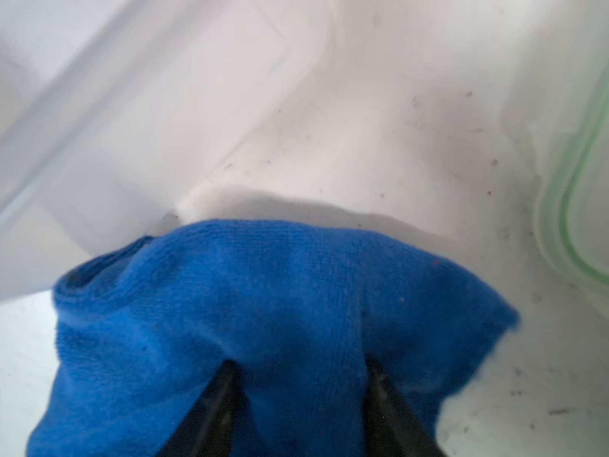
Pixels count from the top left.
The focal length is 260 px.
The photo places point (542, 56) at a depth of 89 mm.
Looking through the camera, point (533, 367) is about 95 mm away.
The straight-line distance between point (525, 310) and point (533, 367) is 20 mm.
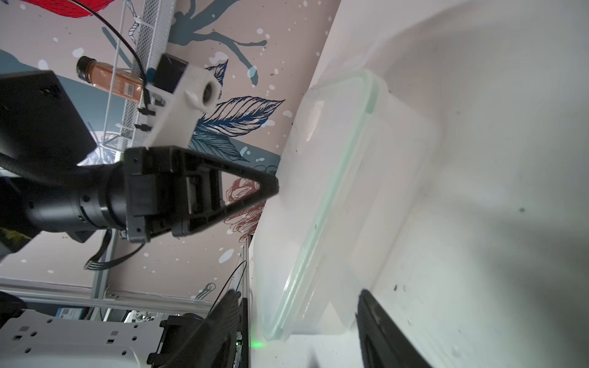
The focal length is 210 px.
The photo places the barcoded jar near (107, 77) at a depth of 401 mm.
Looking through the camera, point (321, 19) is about 505 mm away.
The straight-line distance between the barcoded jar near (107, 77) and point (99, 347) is 431 mm.
